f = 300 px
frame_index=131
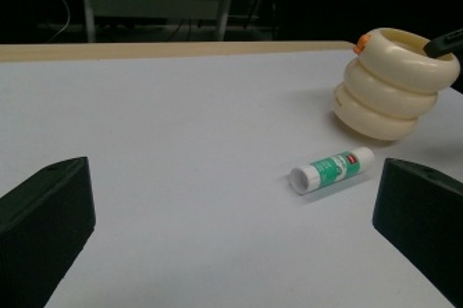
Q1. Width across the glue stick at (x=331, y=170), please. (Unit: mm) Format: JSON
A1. {"estimate_mm": 25}

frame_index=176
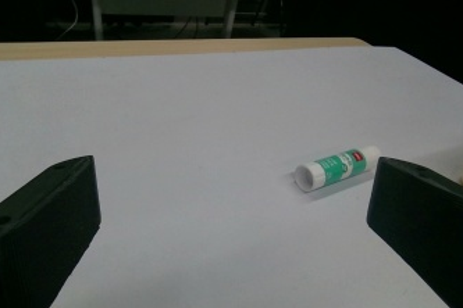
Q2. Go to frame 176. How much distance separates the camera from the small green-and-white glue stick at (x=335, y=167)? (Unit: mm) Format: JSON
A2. {"estimate_mm": 280}

